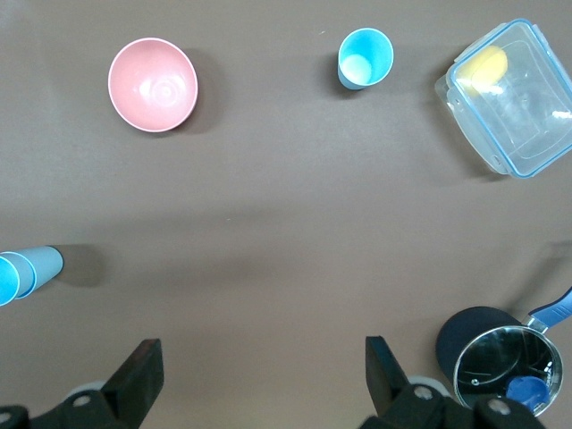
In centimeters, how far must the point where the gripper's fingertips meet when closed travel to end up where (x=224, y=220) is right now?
44.5

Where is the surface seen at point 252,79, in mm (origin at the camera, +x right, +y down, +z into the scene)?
(-58, -221, 557)

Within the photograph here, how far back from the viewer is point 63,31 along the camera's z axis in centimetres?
55.0

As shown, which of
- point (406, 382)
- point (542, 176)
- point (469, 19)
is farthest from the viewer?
point (542, 176)

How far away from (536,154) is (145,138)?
619 millimetres

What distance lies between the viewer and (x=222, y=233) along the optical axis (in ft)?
1.963

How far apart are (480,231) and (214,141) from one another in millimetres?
476

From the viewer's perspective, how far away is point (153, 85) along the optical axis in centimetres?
54.8

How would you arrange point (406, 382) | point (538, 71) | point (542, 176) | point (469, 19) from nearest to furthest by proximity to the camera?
point (406, 382) → point (538, 71) → point (469, 19) → point (542, 176)

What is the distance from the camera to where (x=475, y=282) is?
606mm

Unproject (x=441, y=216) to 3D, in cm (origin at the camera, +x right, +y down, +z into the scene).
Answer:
(26.1, 0.1, 58.8)

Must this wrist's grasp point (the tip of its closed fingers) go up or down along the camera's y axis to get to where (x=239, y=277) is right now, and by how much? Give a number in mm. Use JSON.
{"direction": "down", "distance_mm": 49}

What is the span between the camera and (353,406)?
648mm

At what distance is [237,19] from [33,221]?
490 millimetres

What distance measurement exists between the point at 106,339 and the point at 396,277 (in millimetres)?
539

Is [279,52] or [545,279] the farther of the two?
[545,279]

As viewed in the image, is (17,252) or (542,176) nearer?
(17,252)

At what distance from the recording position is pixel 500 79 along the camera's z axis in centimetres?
50.6

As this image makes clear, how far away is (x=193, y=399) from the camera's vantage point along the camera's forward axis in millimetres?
650

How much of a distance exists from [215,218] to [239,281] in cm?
12.0

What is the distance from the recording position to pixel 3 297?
0.493 meters

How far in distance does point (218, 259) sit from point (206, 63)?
326 mm

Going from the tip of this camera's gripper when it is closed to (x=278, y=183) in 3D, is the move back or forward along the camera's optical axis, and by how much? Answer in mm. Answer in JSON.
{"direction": "forward", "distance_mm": 420}

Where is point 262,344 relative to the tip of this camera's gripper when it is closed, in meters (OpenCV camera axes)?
(-0.037, 0.175, 0.466)

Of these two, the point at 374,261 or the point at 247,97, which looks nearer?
the point at 247,97

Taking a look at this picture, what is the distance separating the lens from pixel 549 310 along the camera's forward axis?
0.526 m

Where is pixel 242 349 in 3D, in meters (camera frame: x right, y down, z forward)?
(-0.084, 0.246, 0.632)
